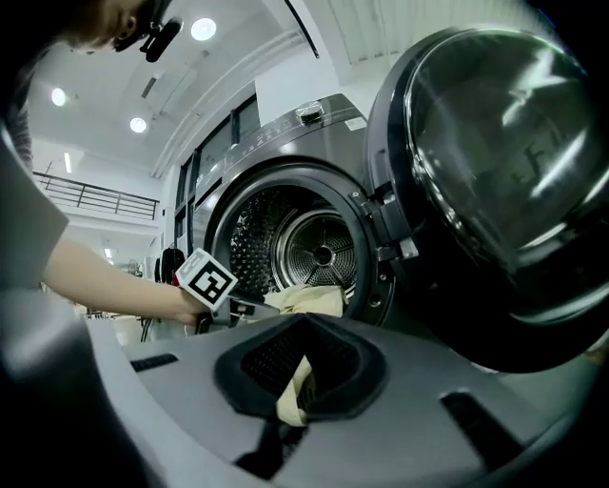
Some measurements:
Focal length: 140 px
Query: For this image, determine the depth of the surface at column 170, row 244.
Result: Around 291.7 centimetres.
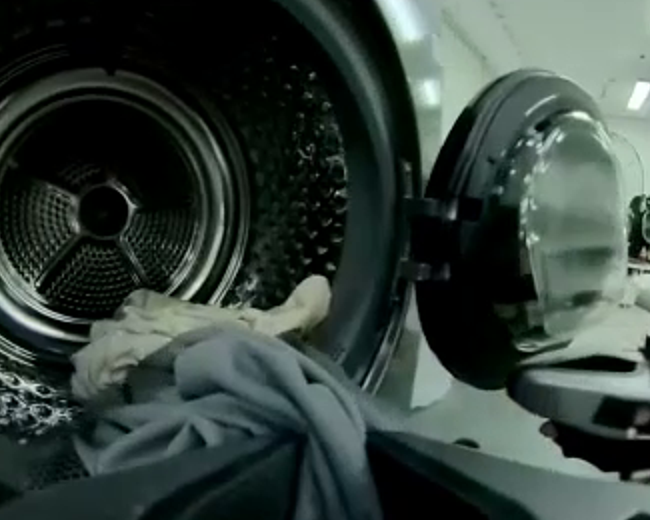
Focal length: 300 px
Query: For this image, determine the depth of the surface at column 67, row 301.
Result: Around 44.9 centimetres.
